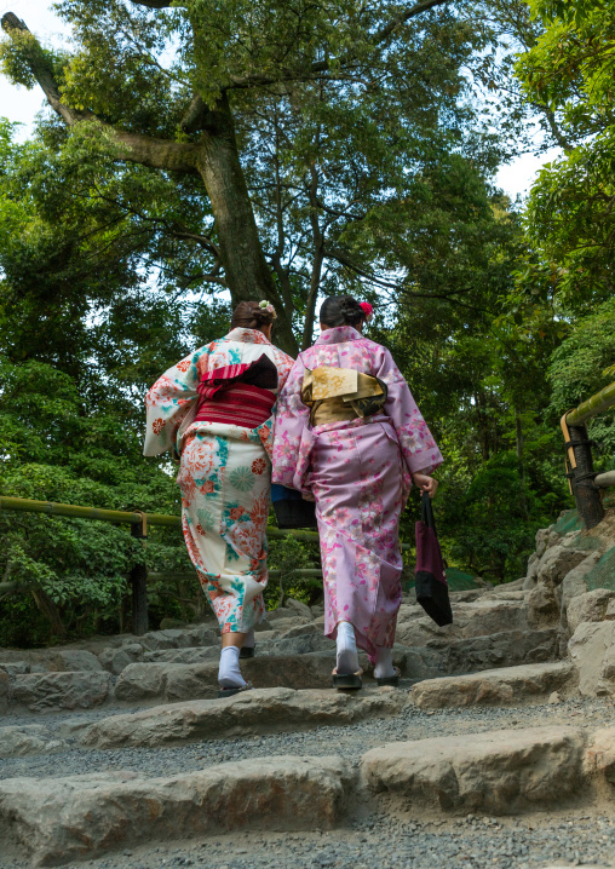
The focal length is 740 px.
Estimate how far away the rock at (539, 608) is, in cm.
379.2
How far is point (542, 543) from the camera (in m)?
5.045
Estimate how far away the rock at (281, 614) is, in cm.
630.9
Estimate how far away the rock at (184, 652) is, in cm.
377.3
